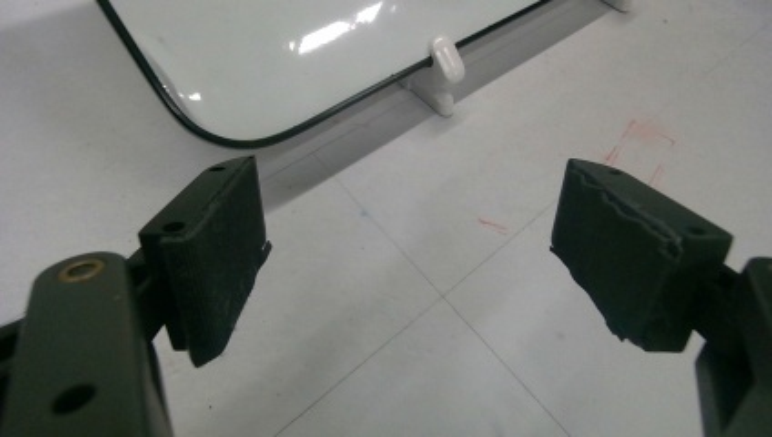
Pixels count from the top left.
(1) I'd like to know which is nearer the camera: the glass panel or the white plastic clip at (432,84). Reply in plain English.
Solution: The glass panel is in front.
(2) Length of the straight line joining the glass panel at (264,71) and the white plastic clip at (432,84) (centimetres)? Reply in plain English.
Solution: Roughly 8 cm in a straight line.
